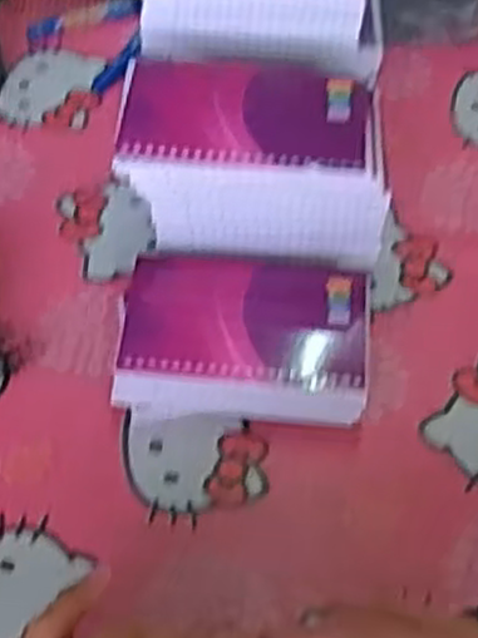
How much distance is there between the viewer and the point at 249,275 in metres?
0.541

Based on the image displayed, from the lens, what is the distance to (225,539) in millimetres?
491

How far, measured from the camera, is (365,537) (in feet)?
1.612

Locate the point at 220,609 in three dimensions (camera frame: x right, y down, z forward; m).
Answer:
(-0.009, 0.141, 0.470)

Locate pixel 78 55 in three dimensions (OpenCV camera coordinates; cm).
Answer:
(-11.8, -19.4, 70.4)

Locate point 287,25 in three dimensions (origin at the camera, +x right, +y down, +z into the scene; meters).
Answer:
(0.029, -0.175, 0.571)

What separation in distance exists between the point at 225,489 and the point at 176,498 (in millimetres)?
26

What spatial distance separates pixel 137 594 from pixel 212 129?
242mm

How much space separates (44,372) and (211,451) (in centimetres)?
10.7

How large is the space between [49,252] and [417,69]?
0.985ft

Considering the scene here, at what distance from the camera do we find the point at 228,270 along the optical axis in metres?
0.544

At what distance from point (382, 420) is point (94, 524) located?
0.536 ft

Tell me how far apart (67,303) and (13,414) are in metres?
0.077

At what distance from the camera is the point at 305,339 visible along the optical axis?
1.691 ft

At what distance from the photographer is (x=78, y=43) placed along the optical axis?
709 millimetres

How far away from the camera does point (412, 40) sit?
2.323 ft

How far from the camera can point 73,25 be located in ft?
2.333

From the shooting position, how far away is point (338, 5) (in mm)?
566
